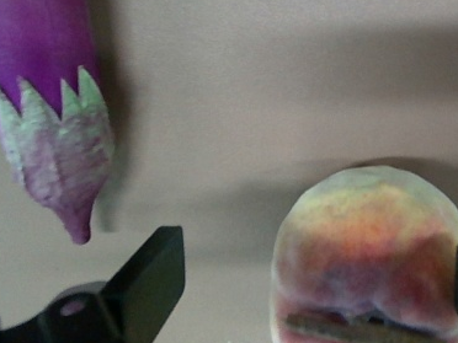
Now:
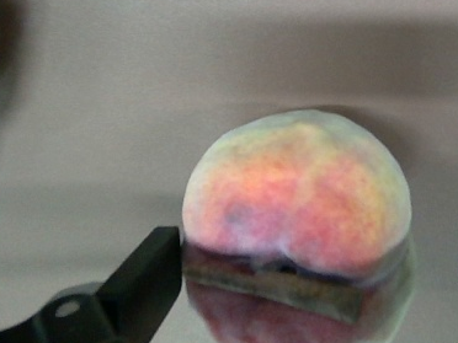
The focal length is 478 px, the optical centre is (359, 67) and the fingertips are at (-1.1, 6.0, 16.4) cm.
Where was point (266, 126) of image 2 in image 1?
[353, 186]
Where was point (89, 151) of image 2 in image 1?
[191, 210]
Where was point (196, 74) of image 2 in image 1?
[277, 137]
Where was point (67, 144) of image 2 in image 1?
[173, 205]
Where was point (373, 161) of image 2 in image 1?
[453, 223]
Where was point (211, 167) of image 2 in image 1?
[308, 226]
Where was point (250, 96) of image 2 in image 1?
[326, 153]
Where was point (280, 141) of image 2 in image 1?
[371, 204]
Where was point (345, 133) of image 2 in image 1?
[425, 194]
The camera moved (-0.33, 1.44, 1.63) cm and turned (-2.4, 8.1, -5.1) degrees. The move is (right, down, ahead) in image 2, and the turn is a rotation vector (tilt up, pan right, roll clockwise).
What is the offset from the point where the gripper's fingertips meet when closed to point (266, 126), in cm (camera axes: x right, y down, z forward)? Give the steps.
Same point in image 1: (353, 186)
Lens distortion: small
Corrected for the turn = (353, 186) rotated by (2.4, -8.1, 5.1) degrees = (276, 162)
Disparity in y = 162 - 126 = 36 px
Pixels from centre = 162 - 67 = 95 px
Depth = (focal length * move down - pixels from centre * move ahead) / disparity = (478 * 1.44 - 95 * 1.63) / 36 = (688.32 - 154.85) / 36 = 533.47 / 36 = 14.8 cm
Right of the camera = (x - centre x) * depth / focal length = (266 - 359) * 14.8 / 478 = -2.9 cm
Down from the camera = (y - centre y) * depth / focal length = (126 - 67) * 14.8 / 478 = 1.8 cm
Offset = (right, down, depth) - fingertips = (-2.9, 1.8, 14.8) - (-1.1, 6.0, 16.4) = (-1.8, -4.2, -1.6) cm
Is that point where the fingertips would close? no
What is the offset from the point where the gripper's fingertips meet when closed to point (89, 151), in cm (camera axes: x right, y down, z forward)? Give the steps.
Same point in image 1: (191, 210)
Lens distortion: small
Corrected for the turn = (191, 210) rotated by (2.4, -8.1, 5.1) degrees = (101, 178)
Disparity in y = 178 - 151 = 27 px
Pixels from centre = 178 - 67 = 111 px
Depth = (focal length * move down - pixels from centre * move ahead) / disparity = (478 * 1.44 - 111 * 1.63) / 27 = (688.32 - 180.93) / 27 = 507.39 / 27 = 18.8 cm
Right of the camera = (x - centre x) * depth / focal length = (89 - 359) * 18.8 / 478 = -10.6 cm
Down from the camera = (y - centre y) * depth / focal length = (151 - 67) * 18.8 / 478 = 3.3 cm
Offset = (right, down, depth) - fingertips = (-10.6, 3.3, 18.8) - (-1.1, 6.0, 16.4) = (-9.5, -2.7, 2.4) cm
Is that point where the fingertips would close? no
